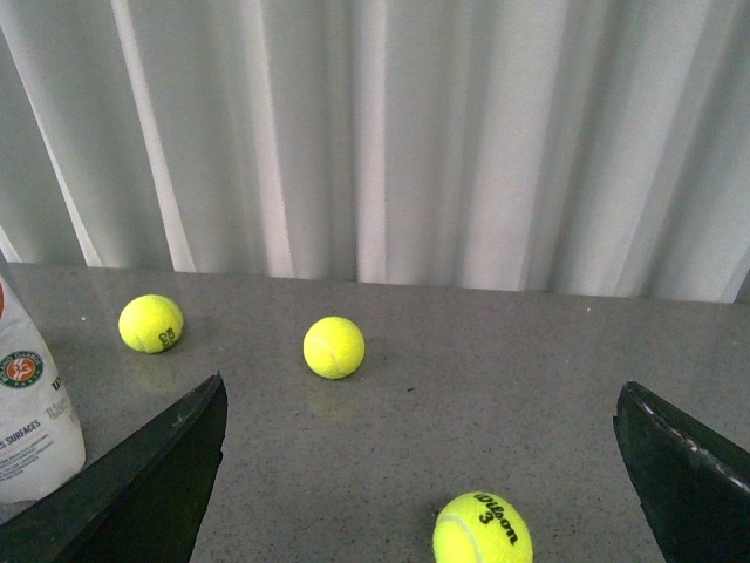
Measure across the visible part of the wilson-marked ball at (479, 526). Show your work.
True span: about 6.2 cm
Edge pixels: (435, 526), (526, 526)
Span in pixels = 526 - 435 = 91 px
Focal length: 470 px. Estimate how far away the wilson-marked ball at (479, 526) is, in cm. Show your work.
Distance = focal length * true span / span in pixels = 470 * 6.2 / 91 = 32.0 cm
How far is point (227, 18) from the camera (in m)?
0.557
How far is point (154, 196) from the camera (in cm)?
68.5
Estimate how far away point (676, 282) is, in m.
0.708
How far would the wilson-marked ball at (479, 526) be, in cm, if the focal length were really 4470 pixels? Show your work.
Distance = focal length * true span / span in pixels = 4470 * 6.2 / 91 = 304.5 cm
